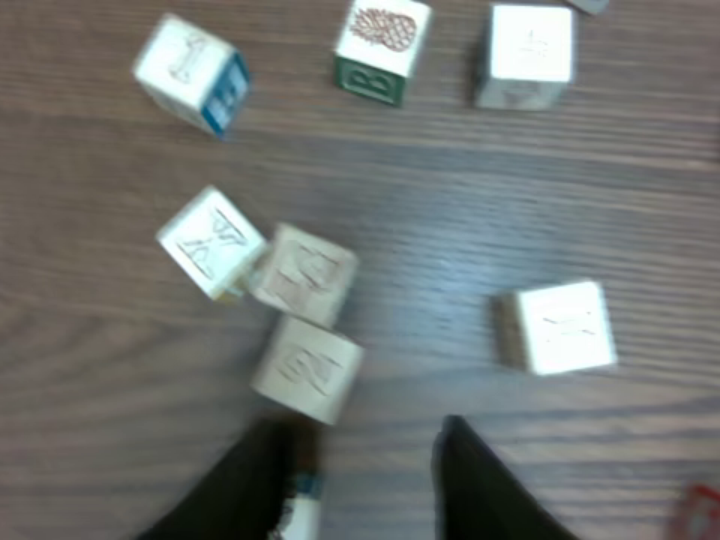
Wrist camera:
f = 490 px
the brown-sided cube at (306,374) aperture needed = 3.2 cm
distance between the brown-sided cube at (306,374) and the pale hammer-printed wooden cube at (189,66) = 12.6 cm
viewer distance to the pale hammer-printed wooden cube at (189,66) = 18.8 cm
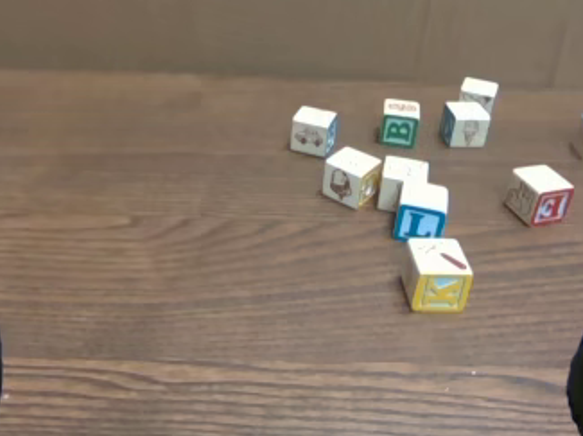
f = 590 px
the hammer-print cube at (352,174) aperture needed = 4.0 cm
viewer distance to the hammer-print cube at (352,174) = 40.7 cm
